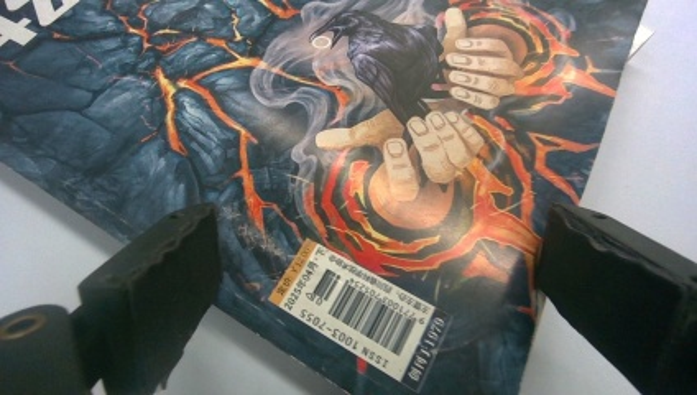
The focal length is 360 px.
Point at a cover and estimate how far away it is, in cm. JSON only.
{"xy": [247, 124], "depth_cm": 10.8}
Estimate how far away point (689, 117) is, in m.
0.15
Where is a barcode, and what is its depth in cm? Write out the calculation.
Position in the image: (362, 310)
Opposite edges: (338, 298), (406, 337)
Span in the image = sqrt((406 - 338)**2 + (337 - 298)**2) = 78 px
Actual span ~ 1.8 cm
Depth = focal length * actual span / span in the image = 360 * 1.8 / 78 = 8.3 cm
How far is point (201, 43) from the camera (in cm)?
12.8
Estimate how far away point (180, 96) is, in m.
0.12
